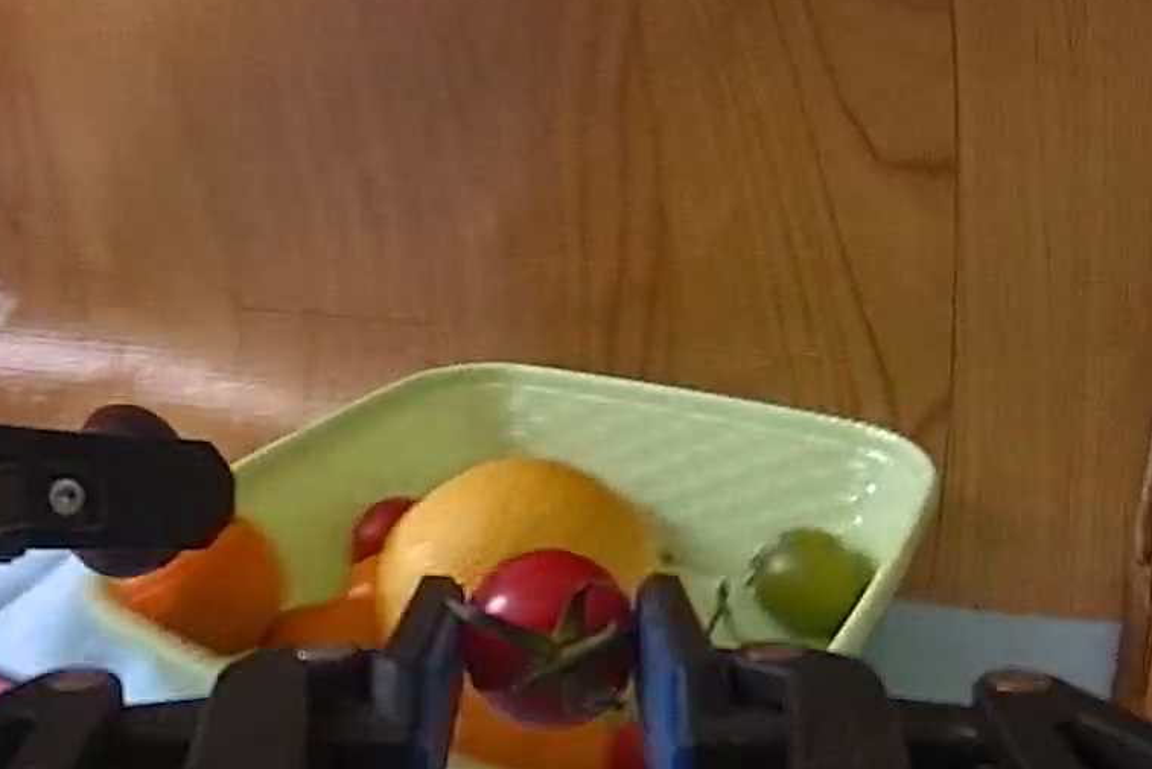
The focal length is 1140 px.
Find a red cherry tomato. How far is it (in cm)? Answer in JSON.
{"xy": [550, 638], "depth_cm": 13.1}
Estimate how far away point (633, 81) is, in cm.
32.5
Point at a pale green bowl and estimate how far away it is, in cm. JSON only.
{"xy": [726, 474], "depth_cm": 32.6}
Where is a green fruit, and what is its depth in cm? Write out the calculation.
Pixel: (802, 577)
Endpoints: (777, 622), (836, 537)
Apparent span = sqrt((836 - 777)^2 + (622 - 537)^2) = 103 px
Physical span ≈ 2.8 cm
Depth = focal length * physical span / apparent span = 1140 * 2.8 / 103 = 31.0 cm
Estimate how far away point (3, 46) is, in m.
0.430
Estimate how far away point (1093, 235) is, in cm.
28.9
